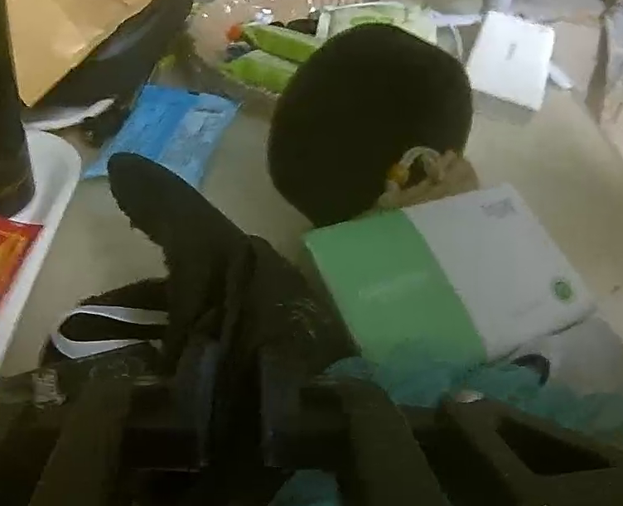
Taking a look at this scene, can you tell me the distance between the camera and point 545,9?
1293 millimetres

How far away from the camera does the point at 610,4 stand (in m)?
1.328

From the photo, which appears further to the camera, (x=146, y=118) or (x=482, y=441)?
(x=146, y=118)

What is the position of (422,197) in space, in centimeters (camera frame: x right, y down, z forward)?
(6.3, -3.1, 34.1)

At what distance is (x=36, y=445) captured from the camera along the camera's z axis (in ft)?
0.263

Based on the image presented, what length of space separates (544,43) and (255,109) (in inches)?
12.55

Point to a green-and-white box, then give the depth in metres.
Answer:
(451, 280), 0.282 metres

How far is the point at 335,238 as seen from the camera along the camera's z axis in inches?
11.31

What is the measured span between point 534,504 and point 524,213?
0.274 metres

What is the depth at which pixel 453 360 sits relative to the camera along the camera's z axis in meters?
0.255

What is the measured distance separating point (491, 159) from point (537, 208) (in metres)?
0.062

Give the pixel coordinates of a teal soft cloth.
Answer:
(451,378)

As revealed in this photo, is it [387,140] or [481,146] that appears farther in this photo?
[481,146]

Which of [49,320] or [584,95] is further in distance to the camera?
[584,95]

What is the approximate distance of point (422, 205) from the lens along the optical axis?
309 millimetres

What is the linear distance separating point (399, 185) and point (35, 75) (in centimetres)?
25.1

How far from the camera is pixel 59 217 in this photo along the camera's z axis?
345 mm

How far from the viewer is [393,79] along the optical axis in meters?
0.333

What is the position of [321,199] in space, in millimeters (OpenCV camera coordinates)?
(6, -29, 327)
